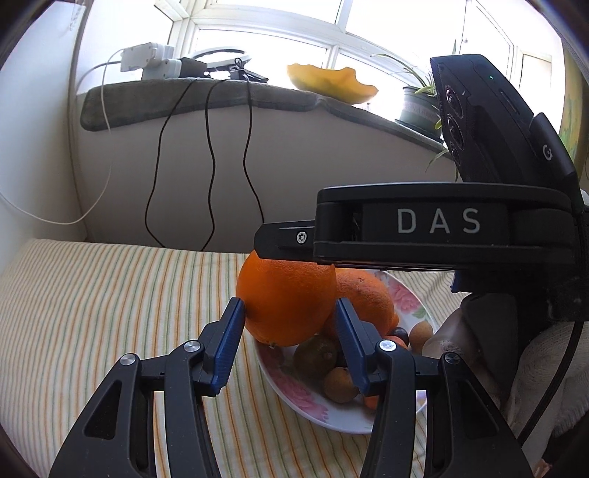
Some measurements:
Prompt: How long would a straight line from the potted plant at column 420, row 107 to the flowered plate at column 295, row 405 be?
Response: 0.583m

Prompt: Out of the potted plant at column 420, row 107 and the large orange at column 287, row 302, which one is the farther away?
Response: It's the potted plant.

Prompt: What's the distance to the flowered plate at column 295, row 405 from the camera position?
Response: About 0.112m from the camera.

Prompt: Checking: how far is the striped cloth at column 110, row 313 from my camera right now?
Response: 0.151m or so.

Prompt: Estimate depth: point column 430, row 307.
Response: I'd say 0.248m.

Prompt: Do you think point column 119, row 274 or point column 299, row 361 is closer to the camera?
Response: Point column 299, row 361 is closest.

